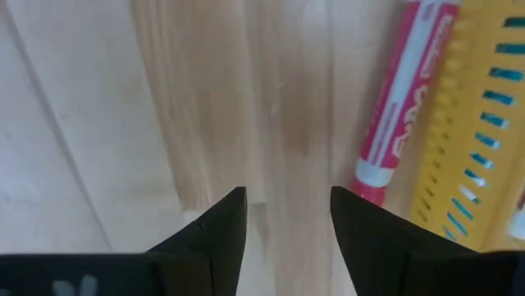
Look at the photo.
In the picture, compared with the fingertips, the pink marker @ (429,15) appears higher.
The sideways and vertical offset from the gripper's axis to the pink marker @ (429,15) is 4.8 cm right and 6.7 cm up.
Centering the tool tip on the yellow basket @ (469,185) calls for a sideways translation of 6.8 cm right.
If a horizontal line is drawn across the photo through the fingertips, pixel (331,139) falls above it.
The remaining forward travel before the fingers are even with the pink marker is 0.7 cm.
